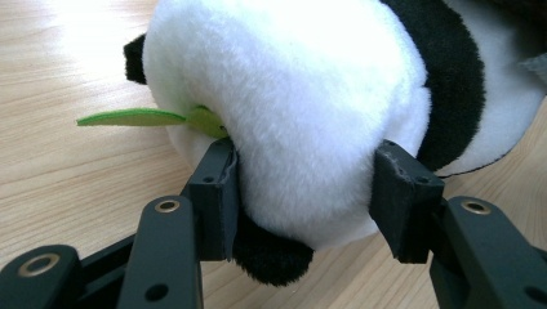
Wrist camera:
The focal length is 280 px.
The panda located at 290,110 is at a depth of 3.2 inches.
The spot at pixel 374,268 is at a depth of 6.4 inches.
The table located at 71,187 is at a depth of 5.6 inches.
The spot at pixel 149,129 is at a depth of 7.0 inches.
